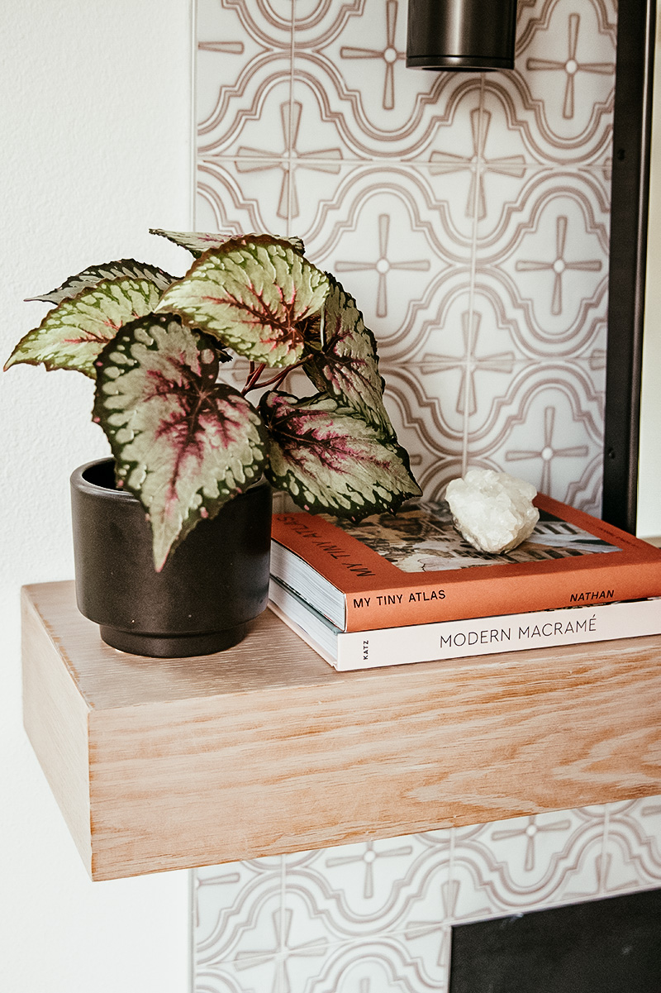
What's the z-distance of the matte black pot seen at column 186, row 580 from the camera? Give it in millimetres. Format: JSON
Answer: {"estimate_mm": 1016}
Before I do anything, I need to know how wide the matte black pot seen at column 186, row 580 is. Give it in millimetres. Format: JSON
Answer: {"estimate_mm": 137}
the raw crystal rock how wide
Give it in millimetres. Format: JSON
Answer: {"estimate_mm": 73}
